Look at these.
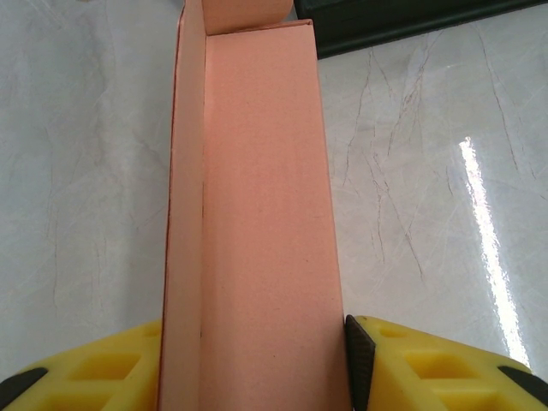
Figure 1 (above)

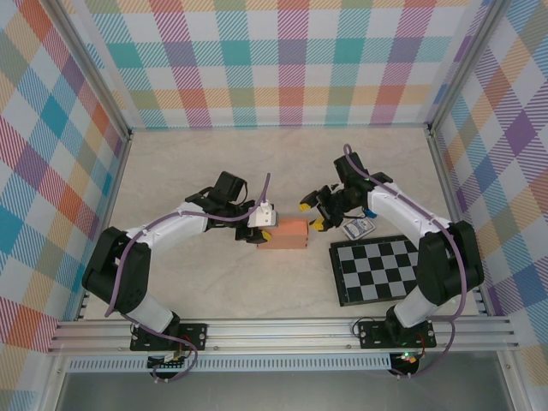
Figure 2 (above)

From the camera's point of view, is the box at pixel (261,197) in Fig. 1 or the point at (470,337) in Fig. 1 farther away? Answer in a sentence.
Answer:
When the point at (470,337) in Fig. 1 and the box at pixel (261,197) in Fig. 1 are compared by camera distance, the farther is the point at (470,337) in Fig. 1.
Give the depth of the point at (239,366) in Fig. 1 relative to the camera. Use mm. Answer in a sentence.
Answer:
From the lens, the point at (239,366) in Fig. 1 is about 90 millimeters away.
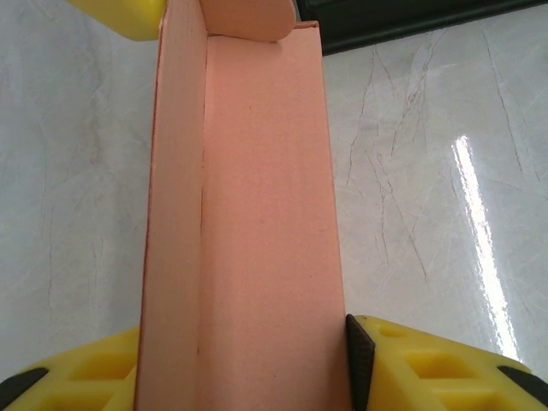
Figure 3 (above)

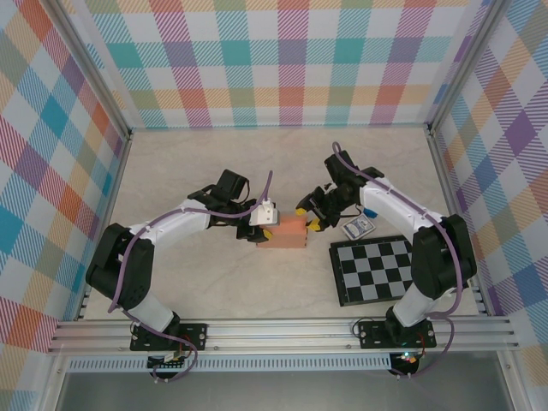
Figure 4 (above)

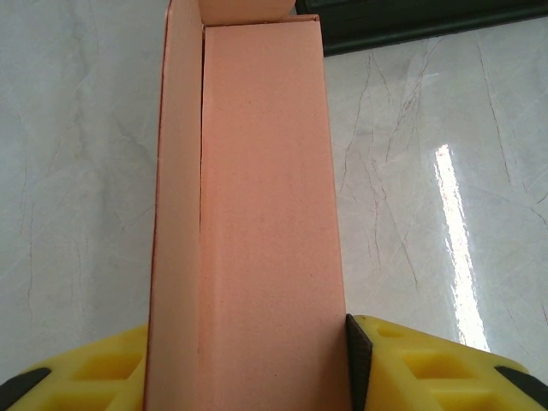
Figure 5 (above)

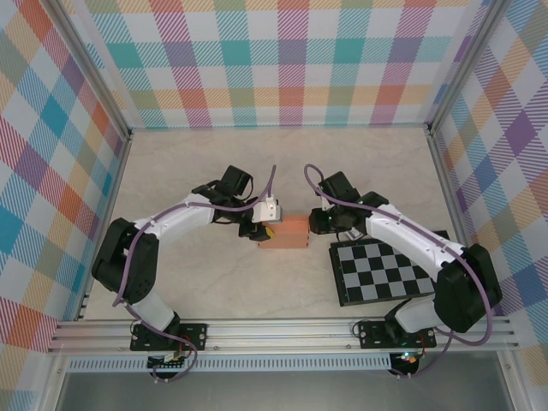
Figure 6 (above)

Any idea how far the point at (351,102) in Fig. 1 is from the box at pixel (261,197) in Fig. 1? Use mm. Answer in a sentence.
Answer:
As the crow flies, the point at (351,102) in Fig. 1 to the box at pixel (261,197) in Fig. 1 is 143 millimeters.
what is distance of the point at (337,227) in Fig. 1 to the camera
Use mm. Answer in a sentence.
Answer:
From where the picture was taken, the point at (337,227) in Fig. 1 is about 197 millimeters away.
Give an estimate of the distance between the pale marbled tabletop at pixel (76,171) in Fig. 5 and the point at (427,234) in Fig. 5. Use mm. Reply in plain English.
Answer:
Straight-line distance, the pale marbled tabletop at pixel (76,171) in Fig. 5 to the point at (427,234) in Fig. 5: 222 millimeters.
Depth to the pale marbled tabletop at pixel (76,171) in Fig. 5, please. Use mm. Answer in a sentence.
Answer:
The pale marbled tabletop at pixel (76,171) in Fig. 5 appears at a camera distance of 220 millimeters.
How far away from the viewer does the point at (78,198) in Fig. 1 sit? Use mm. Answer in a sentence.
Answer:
From the lens, the point at (78,198) in Fig. 1 is about 235 millimeters away.
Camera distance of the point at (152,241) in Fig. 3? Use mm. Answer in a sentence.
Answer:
The depth of the point at (152,241) in Fig. 3 is 60 millimeters.
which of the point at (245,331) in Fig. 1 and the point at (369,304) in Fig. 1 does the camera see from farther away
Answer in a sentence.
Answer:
Of the two, the point at (245,331) in Fig. 1 and the point at (369,304) in Fig. 1, the farther is the point at (369,304) in Fig. 1.
